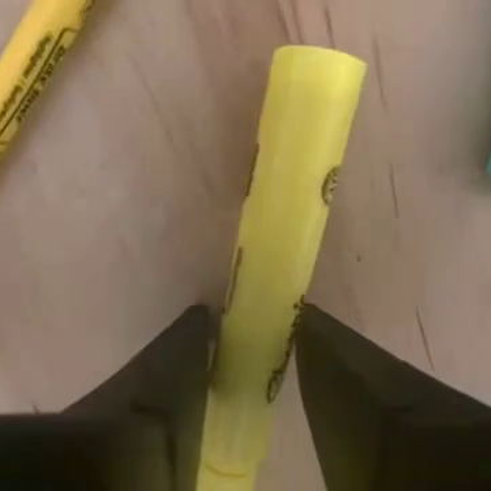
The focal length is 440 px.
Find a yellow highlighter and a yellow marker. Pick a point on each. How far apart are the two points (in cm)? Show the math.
Yellow highlighter: pixel (48, 29), depth ≈ 8.1 cm
Yellow marker: pixel (315, 81), depth ≈ 7.3 cm
Gap across the image ≈ 4.9 cm
Depth gap = 8.1 - 7.3 = 0.8 cm
Straight-line distance = sqrt(gap across the image^2 + depth gap^2) = sqrt(4.9^2 + 0.8^2) = 5.0 cm
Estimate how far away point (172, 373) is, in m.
0.069
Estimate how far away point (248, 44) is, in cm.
8.6
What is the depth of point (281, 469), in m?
0.111
